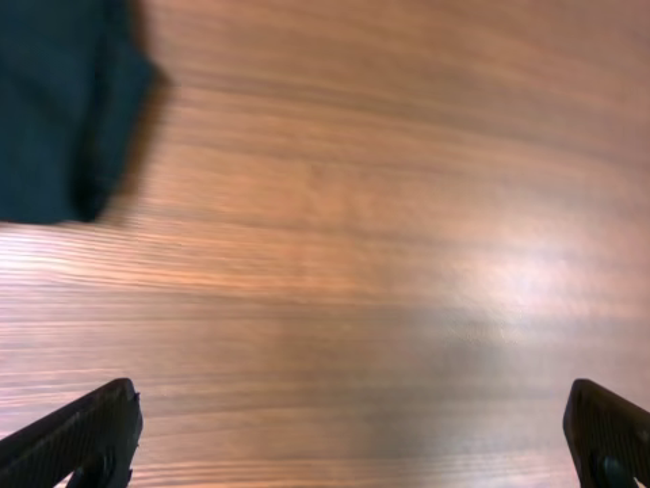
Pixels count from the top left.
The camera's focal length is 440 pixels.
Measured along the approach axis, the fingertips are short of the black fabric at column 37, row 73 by 19.3 centimeters.
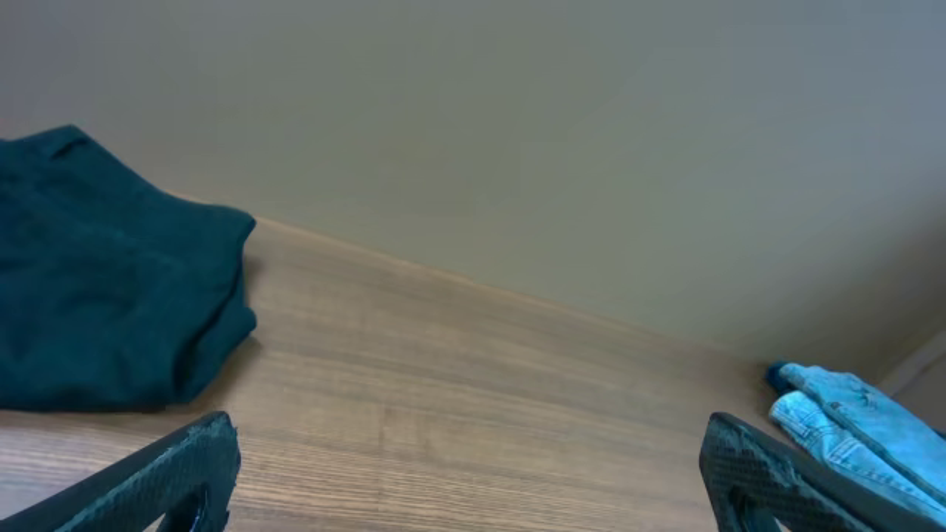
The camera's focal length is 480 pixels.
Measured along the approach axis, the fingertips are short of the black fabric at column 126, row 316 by 19.7 centimeters.
